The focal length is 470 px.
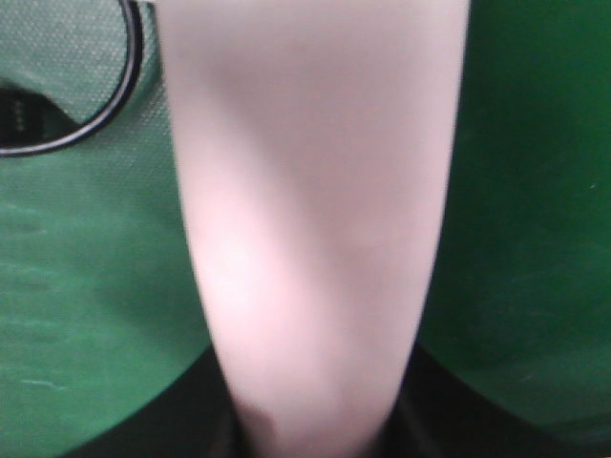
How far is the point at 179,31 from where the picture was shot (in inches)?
2.50

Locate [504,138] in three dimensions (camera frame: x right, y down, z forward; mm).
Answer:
(56, -21, 134)

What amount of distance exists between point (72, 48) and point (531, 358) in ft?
0.593

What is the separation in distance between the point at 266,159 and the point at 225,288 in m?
0.023

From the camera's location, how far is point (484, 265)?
156 mm

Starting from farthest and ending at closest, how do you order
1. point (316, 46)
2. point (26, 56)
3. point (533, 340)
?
point (533, 340) → point (26, 56) → point (316, 46)

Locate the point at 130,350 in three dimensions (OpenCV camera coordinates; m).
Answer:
(-0.061, 0.048, 0.164)

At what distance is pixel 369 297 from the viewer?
0.074m

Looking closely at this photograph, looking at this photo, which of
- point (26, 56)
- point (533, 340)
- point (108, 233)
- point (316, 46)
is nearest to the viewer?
point (316, 46)

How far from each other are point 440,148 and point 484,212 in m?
0.082

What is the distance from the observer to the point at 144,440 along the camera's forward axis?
71 mm

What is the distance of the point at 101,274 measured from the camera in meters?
0.150

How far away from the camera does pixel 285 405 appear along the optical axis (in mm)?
80

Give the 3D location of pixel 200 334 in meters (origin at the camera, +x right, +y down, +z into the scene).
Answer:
(-0.037, 0.042, 0.163)

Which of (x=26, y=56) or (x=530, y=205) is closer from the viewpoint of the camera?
(x=26, y=56)

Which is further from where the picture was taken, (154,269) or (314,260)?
(154,269)

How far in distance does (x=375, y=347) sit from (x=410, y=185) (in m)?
0.027

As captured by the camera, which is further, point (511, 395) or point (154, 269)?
point (511, 395)

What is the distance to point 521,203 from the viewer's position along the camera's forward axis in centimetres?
14.5

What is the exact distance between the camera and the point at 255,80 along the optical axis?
0.063 meters

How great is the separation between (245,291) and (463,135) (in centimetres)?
8.5

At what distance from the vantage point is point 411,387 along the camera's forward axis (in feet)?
0.278
